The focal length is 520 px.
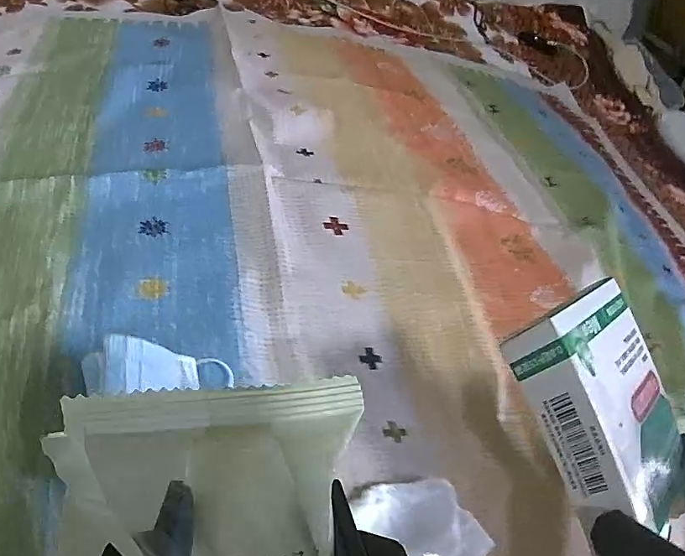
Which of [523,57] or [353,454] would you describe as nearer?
[353,454]

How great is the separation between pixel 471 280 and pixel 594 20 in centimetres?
113.2

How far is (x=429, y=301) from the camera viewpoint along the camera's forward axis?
393mm

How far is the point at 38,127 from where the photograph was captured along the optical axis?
41.9cm

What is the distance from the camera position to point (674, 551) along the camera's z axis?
11.9cm

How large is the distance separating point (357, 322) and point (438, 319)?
0.221 feet

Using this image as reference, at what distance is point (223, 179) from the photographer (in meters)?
0.420

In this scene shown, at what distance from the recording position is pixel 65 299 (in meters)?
0.301

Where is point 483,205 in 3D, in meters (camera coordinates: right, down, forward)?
(0.146, -0.077, 0.517)

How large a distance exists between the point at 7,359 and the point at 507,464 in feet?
1.074

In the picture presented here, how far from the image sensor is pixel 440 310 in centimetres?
39.1

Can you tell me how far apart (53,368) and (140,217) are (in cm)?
14.5

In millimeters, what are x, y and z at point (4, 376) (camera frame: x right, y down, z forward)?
(-196, 52, 251)

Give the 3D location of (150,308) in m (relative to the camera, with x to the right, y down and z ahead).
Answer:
(-0.123, 0.017, 0.317)

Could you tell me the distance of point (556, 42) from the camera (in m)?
0.999

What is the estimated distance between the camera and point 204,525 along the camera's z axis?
0.266 feet

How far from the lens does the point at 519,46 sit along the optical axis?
96.8 centimetres

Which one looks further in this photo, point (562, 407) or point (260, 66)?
point (260, 66)

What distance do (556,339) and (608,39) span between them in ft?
4.208

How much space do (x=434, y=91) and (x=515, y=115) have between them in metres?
0.141

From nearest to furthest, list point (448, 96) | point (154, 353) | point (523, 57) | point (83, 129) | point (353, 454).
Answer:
point (154, 353) → point (353, 454) → point (83, 129) → point (448, 96) → point (523, 57)

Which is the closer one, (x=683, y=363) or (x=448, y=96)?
(x=683, y=363)

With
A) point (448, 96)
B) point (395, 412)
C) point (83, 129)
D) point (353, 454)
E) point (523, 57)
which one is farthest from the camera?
point (523, 57)
